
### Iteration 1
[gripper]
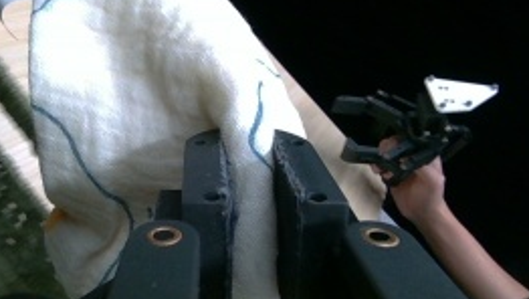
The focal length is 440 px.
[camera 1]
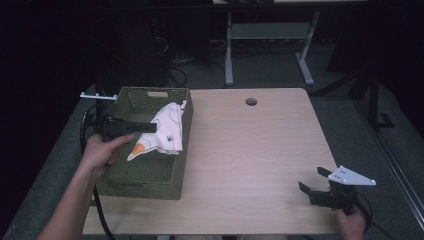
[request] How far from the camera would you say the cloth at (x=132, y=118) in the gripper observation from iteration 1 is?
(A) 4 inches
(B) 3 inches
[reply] A

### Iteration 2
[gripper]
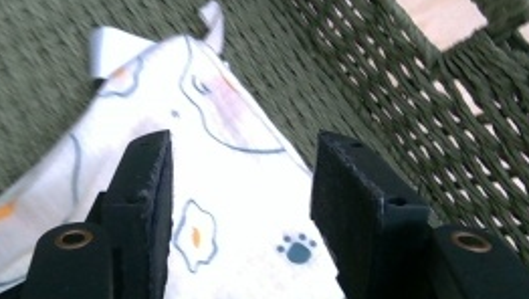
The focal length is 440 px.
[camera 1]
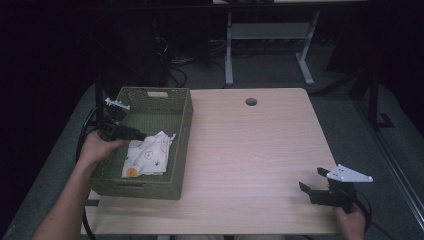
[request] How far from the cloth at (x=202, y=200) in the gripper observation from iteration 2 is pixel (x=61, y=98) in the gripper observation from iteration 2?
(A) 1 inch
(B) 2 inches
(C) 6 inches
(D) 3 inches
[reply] D
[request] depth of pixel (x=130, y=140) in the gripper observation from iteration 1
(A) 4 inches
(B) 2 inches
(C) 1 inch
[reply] A
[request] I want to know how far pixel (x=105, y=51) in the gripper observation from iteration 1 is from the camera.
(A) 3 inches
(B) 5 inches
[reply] B
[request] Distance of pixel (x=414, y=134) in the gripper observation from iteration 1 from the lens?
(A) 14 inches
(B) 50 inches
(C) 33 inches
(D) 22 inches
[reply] D
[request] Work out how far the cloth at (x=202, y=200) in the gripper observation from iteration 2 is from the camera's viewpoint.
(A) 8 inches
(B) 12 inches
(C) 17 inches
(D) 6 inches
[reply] A
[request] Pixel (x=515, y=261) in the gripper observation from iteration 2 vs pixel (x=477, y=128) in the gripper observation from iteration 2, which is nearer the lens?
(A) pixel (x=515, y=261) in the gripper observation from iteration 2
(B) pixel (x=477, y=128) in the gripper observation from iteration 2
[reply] A
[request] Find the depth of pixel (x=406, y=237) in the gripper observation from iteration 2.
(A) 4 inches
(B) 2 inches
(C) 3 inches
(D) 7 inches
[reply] C
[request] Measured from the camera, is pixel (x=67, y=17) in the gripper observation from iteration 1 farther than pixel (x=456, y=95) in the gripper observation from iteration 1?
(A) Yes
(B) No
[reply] B
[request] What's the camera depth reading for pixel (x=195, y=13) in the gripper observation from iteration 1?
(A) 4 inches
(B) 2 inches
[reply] A
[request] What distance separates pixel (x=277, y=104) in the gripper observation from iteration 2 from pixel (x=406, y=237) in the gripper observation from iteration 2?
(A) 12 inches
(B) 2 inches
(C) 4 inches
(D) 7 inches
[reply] D
